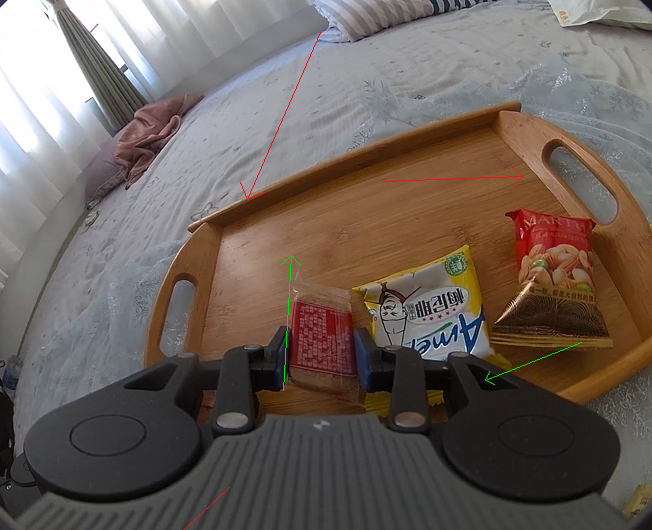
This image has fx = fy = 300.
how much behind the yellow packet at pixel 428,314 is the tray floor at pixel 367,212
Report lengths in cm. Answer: 9.0
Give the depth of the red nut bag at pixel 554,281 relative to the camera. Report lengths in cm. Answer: 10.9
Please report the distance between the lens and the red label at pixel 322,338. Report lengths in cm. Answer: 13.9
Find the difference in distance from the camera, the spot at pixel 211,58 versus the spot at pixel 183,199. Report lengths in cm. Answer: 72.7
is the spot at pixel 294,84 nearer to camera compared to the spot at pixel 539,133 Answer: no
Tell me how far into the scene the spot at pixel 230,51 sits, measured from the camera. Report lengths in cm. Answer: 117.4
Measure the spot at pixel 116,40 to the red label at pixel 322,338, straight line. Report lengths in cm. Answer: 177.4
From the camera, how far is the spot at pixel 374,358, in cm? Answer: 9.9
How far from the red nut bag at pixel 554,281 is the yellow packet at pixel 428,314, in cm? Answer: 6.8
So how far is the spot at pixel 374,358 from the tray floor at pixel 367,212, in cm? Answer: 16.0
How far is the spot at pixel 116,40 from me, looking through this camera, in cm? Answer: 96.2
